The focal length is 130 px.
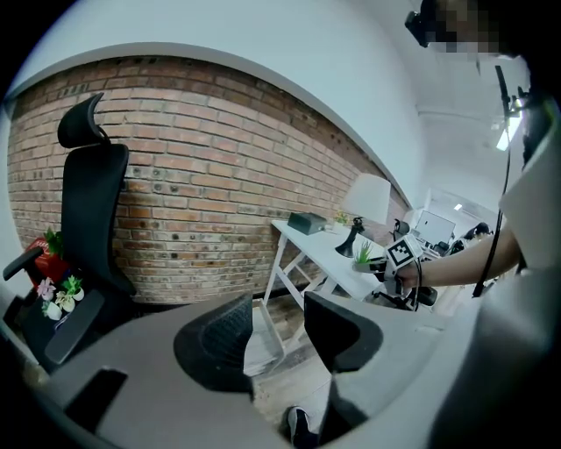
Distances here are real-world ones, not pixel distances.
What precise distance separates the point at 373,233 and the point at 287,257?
60.39 inches

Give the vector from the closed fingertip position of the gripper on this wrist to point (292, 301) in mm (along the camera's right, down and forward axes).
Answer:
(109, 663, 1052)

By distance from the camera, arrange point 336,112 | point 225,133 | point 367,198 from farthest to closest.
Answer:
point 336,112 > point 225,133 > point 367,198

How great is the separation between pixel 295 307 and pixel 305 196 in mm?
967

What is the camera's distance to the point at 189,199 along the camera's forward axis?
54.7 centimetres

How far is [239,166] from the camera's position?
1.964 feet

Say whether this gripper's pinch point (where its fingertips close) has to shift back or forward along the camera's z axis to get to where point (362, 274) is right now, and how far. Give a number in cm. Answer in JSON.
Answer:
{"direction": "forward", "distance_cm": 34.3}

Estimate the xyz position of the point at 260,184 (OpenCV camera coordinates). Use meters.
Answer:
(-0.102, -0.220, 0.686)

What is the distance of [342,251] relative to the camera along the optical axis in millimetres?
577

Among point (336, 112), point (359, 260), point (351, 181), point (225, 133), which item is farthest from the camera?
point (351, 181)

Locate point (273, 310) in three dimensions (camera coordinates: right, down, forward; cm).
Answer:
(-5.1, 71.9, 101.2)

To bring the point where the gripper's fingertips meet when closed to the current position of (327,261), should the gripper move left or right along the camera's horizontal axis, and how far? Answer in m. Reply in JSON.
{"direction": "right", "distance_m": 0.172}

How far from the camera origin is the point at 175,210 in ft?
1.741

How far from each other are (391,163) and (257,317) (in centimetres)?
170.4

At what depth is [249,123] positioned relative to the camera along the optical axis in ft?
1.743

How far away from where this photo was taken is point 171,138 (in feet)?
1.335

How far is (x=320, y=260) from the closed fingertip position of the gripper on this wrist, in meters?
0.407

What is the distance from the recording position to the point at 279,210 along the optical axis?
0.806m

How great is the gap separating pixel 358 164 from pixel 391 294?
108.2 cm

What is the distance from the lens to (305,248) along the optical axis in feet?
1.767

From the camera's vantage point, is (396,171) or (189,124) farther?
(396,171)

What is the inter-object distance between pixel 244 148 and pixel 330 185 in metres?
0.664

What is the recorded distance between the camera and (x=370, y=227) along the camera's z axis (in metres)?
1.593

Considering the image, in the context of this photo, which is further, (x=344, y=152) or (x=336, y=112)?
(x=344, y=152)

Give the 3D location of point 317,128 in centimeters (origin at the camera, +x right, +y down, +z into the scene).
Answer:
(23.3, -60.3, 69.9)

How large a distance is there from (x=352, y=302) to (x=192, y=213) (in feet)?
2.283
